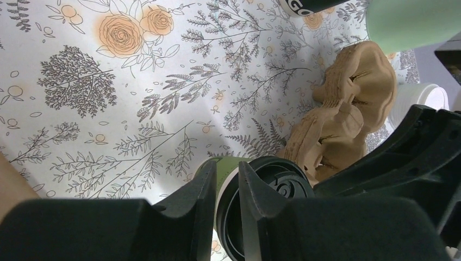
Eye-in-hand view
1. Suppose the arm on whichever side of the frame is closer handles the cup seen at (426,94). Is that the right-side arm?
yes
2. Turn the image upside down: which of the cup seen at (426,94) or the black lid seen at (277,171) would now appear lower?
the cup
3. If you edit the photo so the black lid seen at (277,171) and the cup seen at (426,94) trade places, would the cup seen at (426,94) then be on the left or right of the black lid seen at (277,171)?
left
